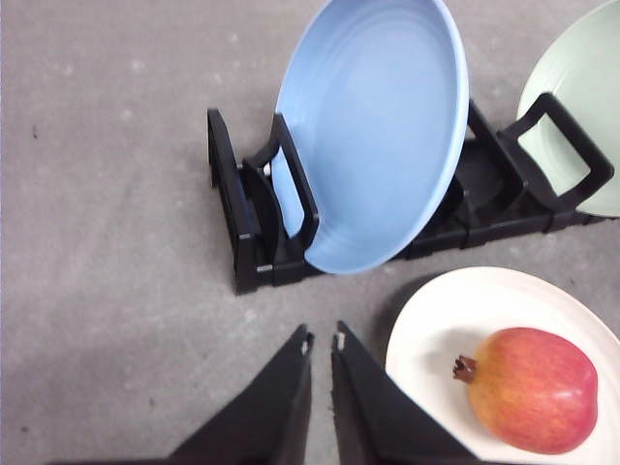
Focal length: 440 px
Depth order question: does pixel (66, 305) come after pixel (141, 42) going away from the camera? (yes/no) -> no
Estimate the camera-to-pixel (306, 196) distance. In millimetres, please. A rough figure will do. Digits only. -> 309
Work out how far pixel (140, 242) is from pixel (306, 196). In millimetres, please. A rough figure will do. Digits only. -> 144
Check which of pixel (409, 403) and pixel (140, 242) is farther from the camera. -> pixel (140, 242)
